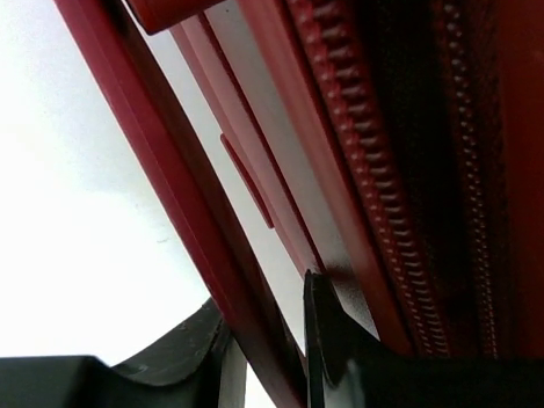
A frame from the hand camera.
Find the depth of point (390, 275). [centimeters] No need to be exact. Approximately 8 centimeters.
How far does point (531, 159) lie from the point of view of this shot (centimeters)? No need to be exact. Somewhere near 6 centimeters.
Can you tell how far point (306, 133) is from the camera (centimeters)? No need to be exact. Estimated at 7 centimeters.
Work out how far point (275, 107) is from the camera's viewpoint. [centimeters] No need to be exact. That's 8 centimeters.
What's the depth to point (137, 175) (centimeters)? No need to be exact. About 16 centimeters from the camera.
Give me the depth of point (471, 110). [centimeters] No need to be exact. It's about 6 centimeters away.
